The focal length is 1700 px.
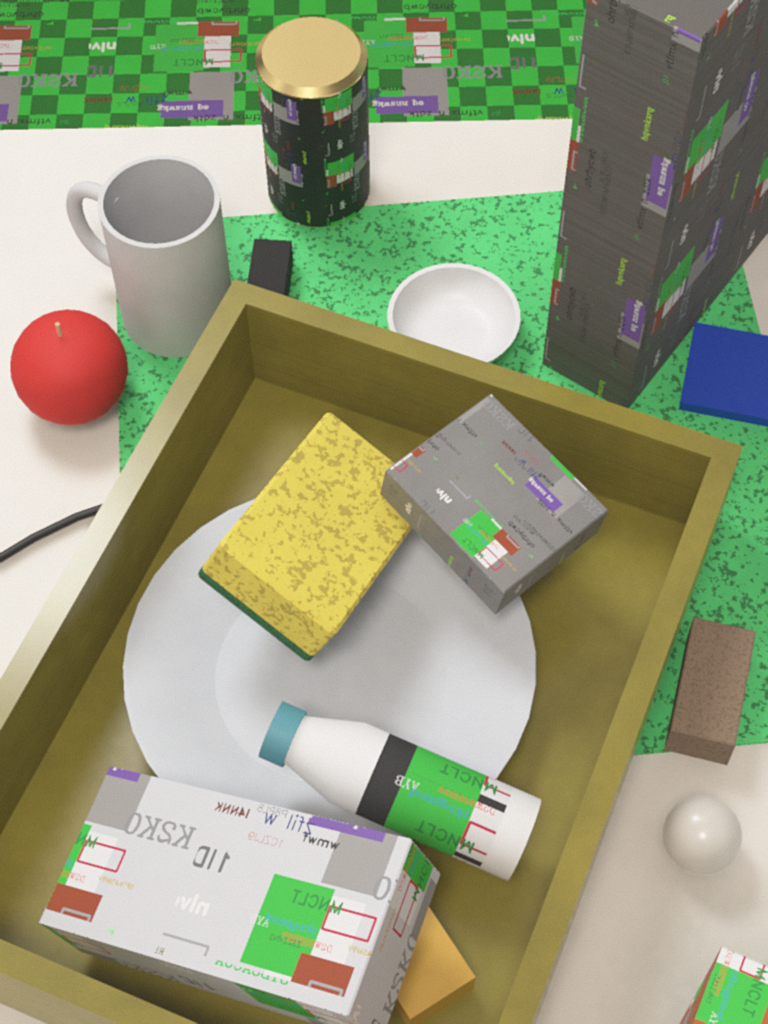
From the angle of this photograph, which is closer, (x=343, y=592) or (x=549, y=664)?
(x=343, y=592)

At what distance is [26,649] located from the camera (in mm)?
849

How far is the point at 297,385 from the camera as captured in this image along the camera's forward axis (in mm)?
1010

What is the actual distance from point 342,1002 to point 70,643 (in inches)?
9.90

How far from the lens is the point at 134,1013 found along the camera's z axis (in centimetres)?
75.5

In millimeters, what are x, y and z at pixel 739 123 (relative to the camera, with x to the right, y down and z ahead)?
(185, -202, 887)

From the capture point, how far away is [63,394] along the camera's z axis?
0.964 meters

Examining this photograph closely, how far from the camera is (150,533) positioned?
938mm

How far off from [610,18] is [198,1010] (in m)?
0.511

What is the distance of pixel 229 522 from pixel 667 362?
288 millimetres

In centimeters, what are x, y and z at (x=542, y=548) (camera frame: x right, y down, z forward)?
(8.1, 1.9, 86.9)

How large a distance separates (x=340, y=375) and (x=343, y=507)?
0.121m

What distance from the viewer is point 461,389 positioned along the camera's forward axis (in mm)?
946

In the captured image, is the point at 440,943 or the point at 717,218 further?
the point at 717,218

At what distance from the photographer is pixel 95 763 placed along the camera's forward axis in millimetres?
894

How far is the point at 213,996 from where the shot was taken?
2.725 feet

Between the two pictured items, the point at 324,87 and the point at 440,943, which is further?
the point at 324,87
